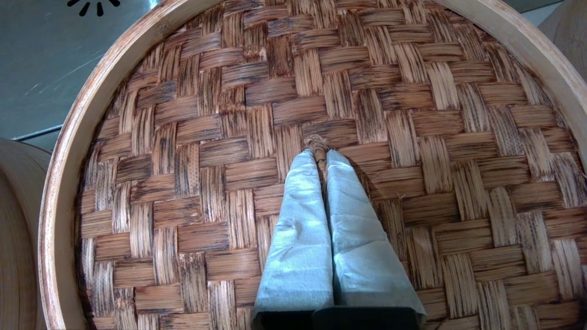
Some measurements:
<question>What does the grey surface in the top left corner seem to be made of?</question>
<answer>It seems to be made of metal, probably stainless steel.</answer>
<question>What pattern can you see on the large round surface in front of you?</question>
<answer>It has a woven, criss-cross pattern of brown strips.</answer>
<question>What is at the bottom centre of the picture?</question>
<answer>It's your gripper, with two pale, wrapped fingers that taper towards their tips.</answer>
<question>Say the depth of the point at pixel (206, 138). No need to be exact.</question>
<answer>approx. 15cm</answer>
